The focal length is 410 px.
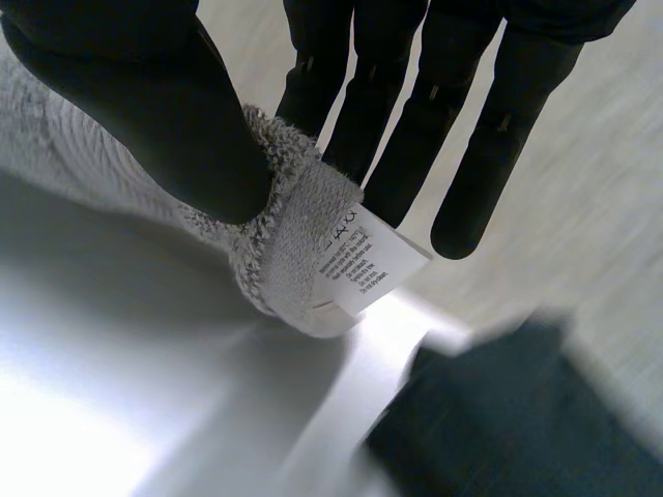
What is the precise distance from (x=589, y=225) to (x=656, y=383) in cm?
23.3

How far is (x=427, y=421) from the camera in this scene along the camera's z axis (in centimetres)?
19.1

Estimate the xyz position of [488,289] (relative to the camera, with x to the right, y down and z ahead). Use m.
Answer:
(0.229, 0.063, 0.581)

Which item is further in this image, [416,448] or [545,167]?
[545,167]

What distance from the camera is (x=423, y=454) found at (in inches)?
7.57

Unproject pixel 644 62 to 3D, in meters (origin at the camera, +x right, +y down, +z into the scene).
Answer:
(0.374, -0.216, 0.478)

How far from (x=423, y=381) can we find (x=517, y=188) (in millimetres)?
431

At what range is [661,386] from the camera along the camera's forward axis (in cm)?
53.9

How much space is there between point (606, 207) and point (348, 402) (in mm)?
429

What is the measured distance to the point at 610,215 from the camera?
20.39 inches

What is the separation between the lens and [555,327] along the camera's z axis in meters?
0.248

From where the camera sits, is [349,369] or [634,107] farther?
[634,107]

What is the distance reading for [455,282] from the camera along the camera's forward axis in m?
0.592

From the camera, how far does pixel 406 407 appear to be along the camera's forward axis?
0.201 m

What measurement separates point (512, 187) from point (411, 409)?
1.424ft

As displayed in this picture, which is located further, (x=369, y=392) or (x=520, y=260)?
(x=520, y=260)

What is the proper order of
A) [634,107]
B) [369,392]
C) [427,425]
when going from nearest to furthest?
[427,425] → [369,392] → [634,107]

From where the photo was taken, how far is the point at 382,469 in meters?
0.230

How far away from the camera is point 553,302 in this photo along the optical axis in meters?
0.559

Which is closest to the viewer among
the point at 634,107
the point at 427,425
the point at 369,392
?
the point at 427,425

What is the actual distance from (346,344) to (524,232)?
31.9cm

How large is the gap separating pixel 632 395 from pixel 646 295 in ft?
0.469

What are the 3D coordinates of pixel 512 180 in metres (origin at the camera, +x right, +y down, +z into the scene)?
(0.247, -0.086, 0.545)
